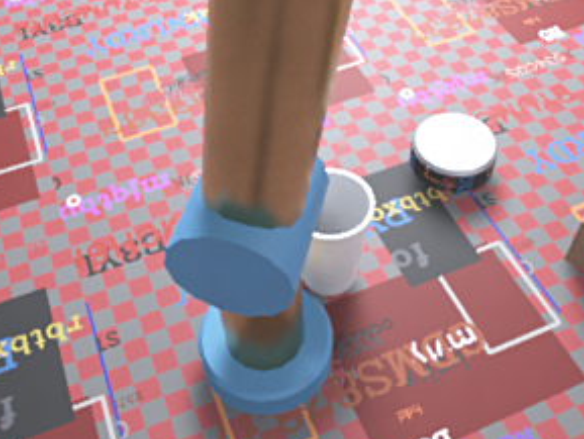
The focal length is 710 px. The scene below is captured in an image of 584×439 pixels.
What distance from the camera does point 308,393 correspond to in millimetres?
564

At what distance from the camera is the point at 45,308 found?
2.095 ft

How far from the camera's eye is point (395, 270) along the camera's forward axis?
65.1cm

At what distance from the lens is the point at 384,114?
77.4 centimetres

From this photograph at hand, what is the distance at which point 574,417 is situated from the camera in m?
0.56

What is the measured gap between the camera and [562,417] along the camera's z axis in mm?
563

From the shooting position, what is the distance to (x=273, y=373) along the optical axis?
55.6 centimetres
